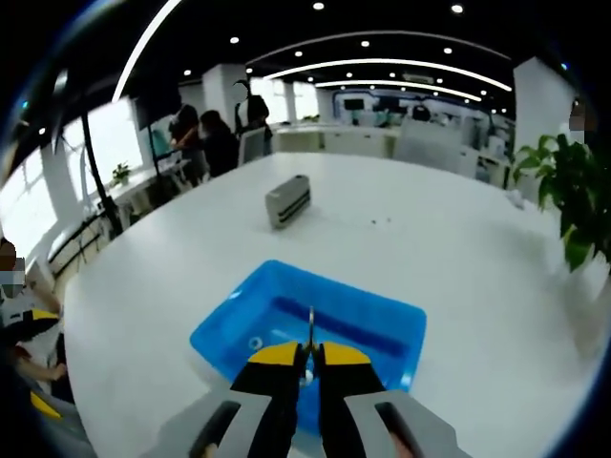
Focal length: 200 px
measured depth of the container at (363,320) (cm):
18.0
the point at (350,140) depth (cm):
211.8
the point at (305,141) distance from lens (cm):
306.9
